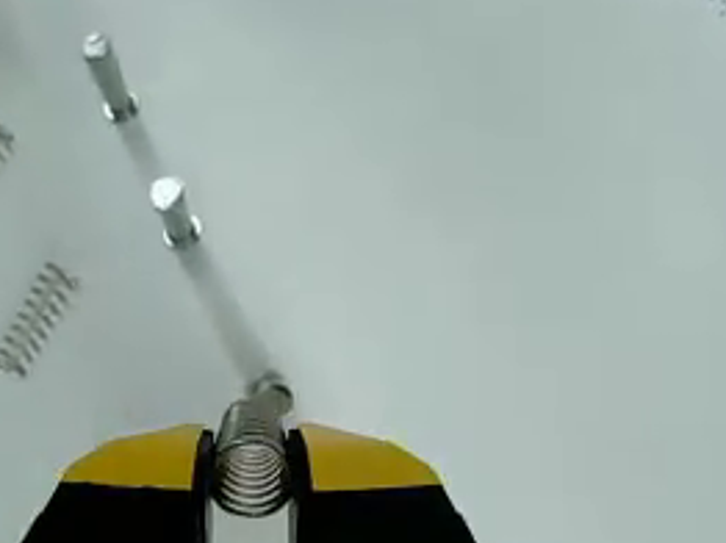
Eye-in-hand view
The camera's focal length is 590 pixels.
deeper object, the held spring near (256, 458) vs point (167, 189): point (167, 189)
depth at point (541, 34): 11.8 in
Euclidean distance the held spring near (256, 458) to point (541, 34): 10.9 in
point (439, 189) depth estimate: 10.6 in
